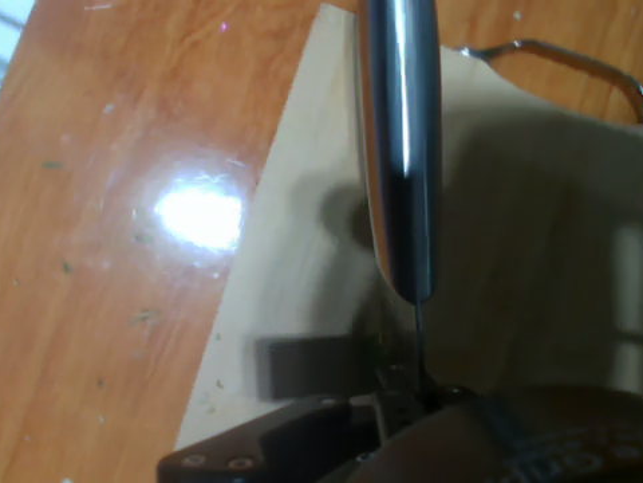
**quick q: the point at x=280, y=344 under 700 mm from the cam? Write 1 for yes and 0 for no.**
1

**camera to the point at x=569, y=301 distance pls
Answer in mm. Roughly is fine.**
Roughly 283 mm.

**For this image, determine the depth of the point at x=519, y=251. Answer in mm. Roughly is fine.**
Roughly 280 mm.

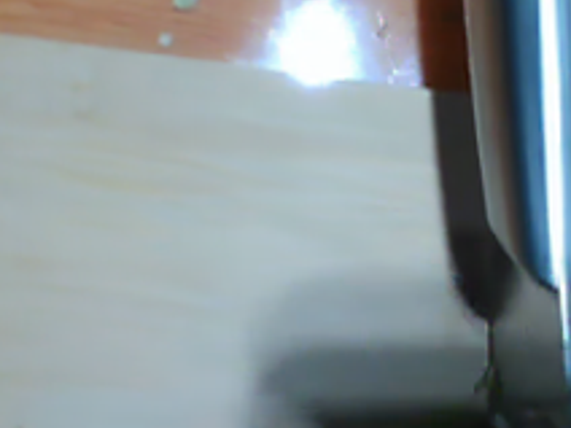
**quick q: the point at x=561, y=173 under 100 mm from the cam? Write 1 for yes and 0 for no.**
0

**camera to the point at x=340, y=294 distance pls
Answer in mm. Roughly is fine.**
Roughly 267 mm.

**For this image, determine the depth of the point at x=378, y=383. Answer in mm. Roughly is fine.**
Roughly 266 mm.

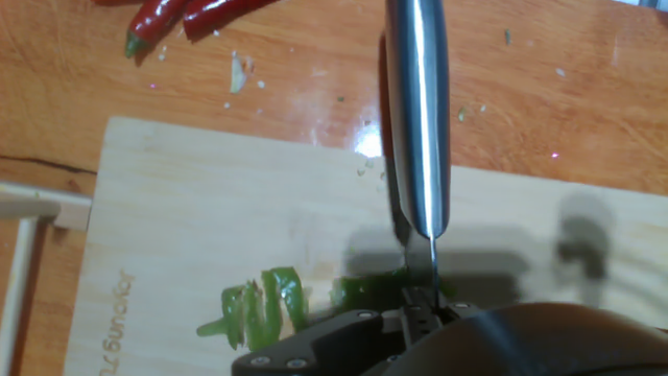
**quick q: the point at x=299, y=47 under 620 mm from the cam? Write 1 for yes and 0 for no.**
1

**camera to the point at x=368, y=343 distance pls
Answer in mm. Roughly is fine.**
Roughly 132 mm.

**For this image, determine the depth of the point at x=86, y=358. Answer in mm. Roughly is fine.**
Roughly 263 mm.

